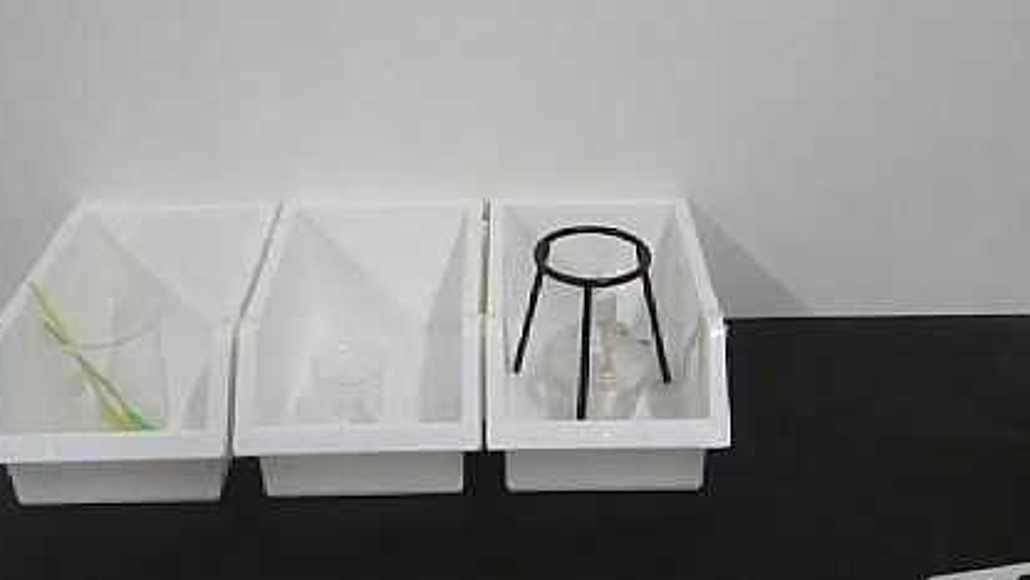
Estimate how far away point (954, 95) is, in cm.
92.8
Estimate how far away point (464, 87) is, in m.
0.913
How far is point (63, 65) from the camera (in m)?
0.898
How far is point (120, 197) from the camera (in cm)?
93.9
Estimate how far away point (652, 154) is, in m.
0.939
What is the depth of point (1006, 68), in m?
0.924
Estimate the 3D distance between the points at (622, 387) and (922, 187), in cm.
29.3
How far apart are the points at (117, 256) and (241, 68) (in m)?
0.185
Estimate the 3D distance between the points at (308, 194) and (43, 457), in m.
0.275
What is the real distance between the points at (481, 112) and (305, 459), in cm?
29.3
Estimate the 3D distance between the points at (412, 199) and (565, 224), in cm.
12.1
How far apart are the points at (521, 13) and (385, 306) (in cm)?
25.8
